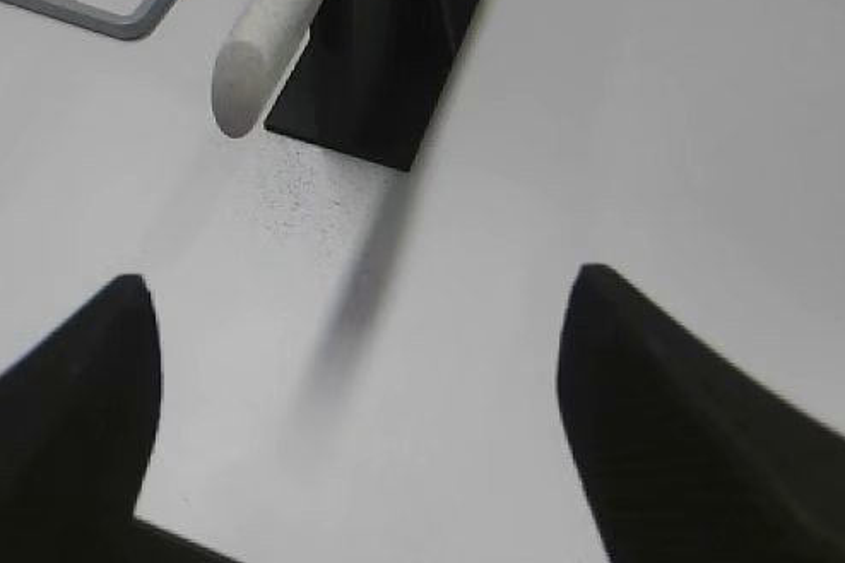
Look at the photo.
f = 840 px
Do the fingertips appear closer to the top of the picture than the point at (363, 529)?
Yes.
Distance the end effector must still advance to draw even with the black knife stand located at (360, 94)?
27.1 cm or so.
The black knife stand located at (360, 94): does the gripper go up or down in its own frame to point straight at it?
Move the gripper down.
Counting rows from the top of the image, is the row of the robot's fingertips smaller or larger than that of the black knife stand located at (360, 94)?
The row number is larger for the robot's fingertips.
